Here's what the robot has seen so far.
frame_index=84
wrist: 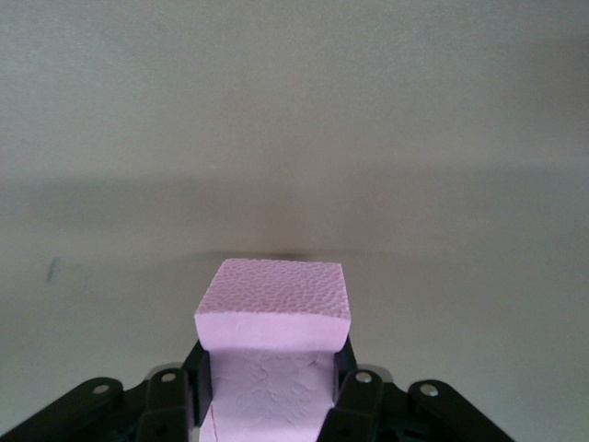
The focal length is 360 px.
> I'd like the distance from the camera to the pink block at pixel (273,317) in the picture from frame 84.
about 0.131 m
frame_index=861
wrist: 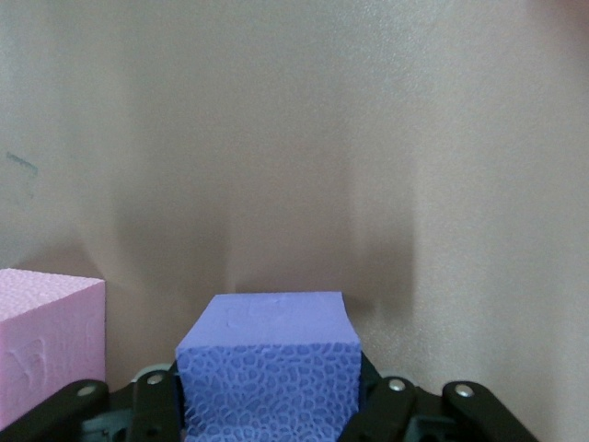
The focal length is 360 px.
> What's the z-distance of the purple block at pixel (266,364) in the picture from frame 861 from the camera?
about 0.114 m
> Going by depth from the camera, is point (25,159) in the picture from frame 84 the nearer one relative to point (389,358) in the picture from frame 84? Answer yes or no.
yes
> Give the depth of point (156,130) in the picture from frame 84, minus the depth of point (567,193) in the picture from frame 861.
0.051 m
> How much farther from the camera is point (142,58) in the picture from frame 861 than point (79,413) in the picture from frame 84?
0.075 m
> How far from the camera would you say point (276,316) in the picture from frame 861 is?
about 0.138 m
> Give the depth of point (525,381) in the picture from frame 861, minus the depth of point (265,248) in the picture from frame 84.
-0.062 m
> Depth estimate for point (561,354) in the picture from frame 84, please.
about 0.252 m
